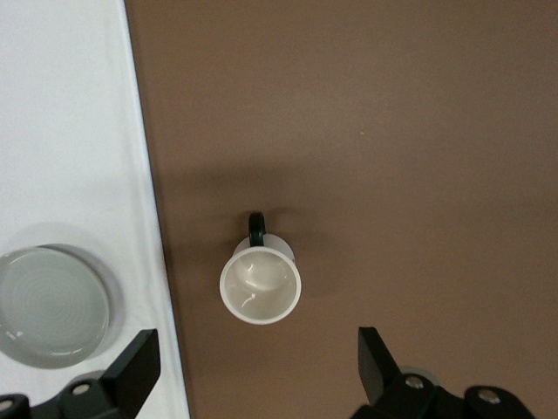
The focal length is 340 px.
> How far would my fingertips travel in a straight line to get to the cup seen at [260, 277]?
around 31.8 centimetres
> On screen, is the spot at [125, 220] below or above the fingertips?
above
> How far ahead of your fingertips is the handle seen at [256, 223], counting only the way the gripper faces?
around 26.8 centimetres
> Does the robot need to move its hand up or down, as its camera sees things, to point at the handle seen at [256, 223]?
up
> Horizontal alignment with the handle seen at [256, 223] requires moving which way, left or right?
left
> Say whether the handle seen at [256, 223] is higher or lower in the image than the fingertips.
higher
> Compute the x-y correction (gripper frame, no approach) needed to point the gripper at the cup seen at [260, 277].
1.6 centimetres left, 7.0 centimetres down
